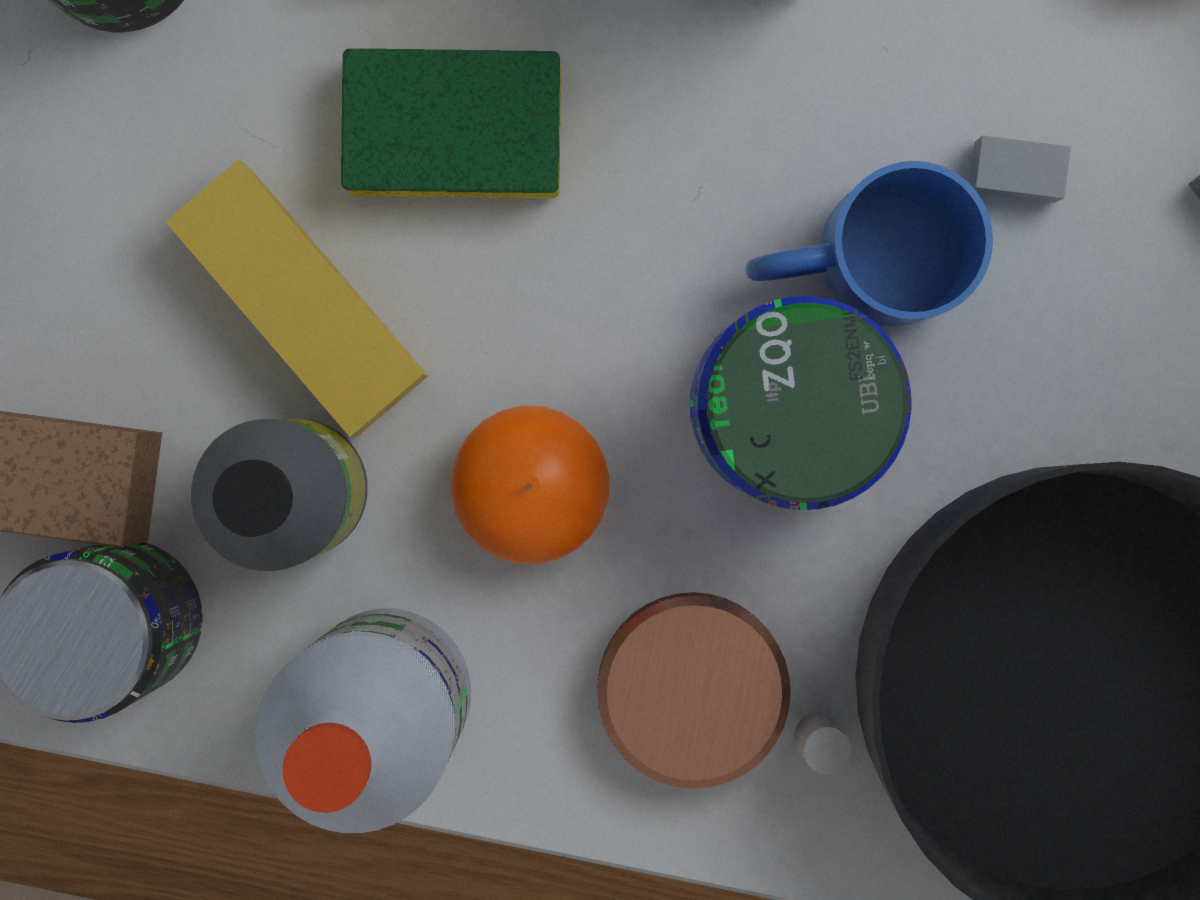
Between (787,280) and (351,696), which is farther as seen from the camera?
(787,280)

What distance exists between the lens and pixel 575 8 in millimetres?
1344

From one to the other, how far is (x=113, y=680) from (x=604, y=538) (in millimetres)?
252

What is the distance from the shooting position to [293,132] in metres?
1.345

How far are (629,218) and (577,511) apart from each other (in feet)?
0.473

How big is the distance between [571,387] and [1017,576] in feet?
0.714

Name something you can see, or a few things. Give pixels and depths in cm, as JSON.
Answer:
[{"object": "block", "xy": [296, 298], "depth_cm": 130.4}, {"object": "jar", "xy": [96, 630], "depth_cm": 119.8}]

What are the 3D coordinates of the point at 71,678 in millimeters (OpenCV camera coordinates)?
(-212, 92, 1198)

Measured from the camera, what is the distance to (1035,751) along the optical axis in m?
1.343

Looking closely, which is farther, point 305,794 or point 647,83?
point 647,83

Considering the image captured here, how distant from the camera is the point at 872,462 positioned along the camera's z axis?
1.208 meters

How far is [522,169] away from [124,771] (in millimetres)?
792

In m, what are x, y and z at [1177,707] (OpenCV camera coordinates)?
(0.259, 0.116, 1.343)

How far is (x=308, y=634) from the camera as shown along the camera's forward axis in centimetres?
134.7

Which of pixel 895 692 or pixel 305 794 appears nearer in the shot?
pixel 305 794

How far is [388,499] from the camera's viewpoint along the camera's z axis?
1.347 metres

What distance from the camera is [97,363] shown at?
1.346 meters

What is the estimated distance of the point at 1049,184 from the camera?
131.7 centimetres
